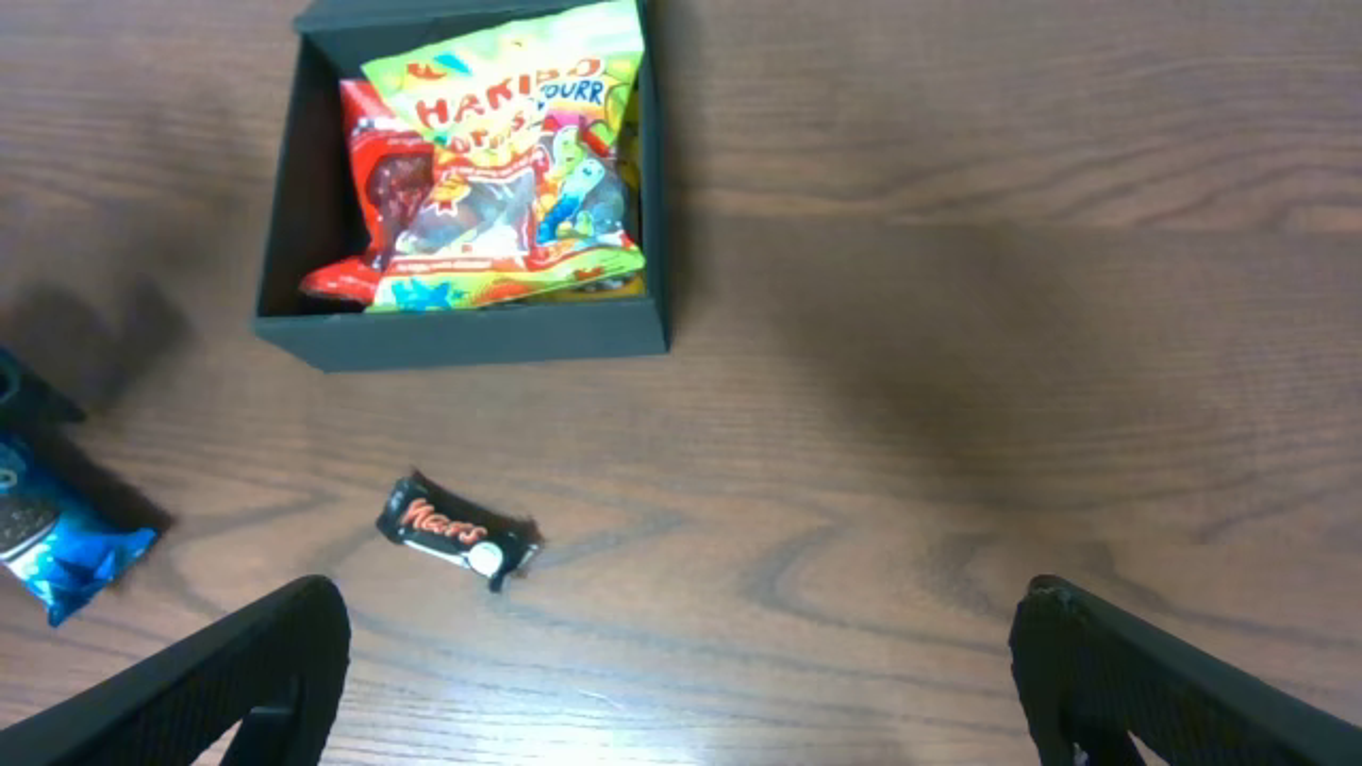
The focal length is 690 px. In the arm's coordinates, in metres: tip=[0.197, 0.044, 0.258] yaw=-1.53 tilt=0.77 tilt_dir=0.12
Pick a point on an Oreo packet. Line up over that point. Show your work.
Oreo packet: at (69, 554)
Going straight down, the gripper lands at: (715, 623)
Offset right in the picture ≈ -0.324 m
Offset up in the picture ≈ 0.030 m
Picture right, in the arm's axes = (cos(yaw), sin(yaw)) = (cos(-1.53), sin(-1.53)) = (0.041, -0.999)
Picture up, in the arm's axes = (-sin(yaw), cos(yaw)) = (0.999, 0.041)
Move = offset right · picture right + offset up · picture up = -0.324 · (0.041, -0.999) + 0.030 · (0.999, 0.041) = (0.017, 0.325) m
New position = tip + move = (0.197, 0.044) + (0.017, 0.325) = (0.214, 0.369) m
Length of the move = √(0.017² + 0.325²) = 0.325 m
Lined up to begin with (within 0.02 m)? 0.325 ≥ 0.02, so no
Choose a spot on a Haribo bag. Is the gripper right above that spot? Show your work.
Haribo bag: at (513, 94)
Going straight down, the gripper lands at: (715, 623)
Offset right in the picture ≈ -0.098 m
Offset up in the picture ≈ 0.254 m
Picture right, in the arm's axes = (cos(yaw), sin(yaw)) = (cos(-1.53), sin(-1.53)) = (0.041, -0.999)
Picture up, in the arm's axes = (-sin(yaw), cos(yaw)) = (0.999, 0.041)
Move = offset right · picture right + offset up · picture up = -0.098 · (0.041, -0.999) + 0.254 · (0.999, 0.041) = (0.250, 0.108) m
New position = tip + move = (0.197, 0.044) + (0.250, 0.108) = (0.447, 0.152) m
Length of the move = √(0.250² + 0.108²) = 0.272 m
Lined up (within 0.02 m)? 0.272 ≥ 0.02, so no
